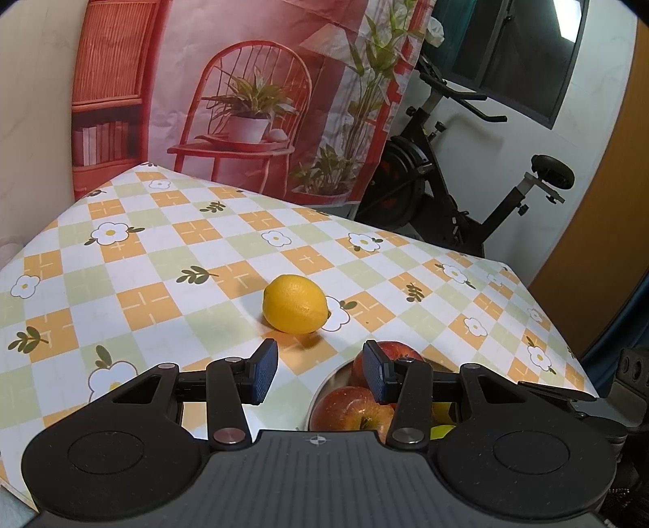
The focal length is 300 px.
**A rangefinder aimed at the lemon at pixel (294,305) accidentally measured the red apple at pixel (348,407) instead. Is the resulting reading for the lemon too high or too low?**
too low

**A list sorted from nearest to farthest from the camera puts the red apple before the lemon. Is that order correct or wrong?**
correct

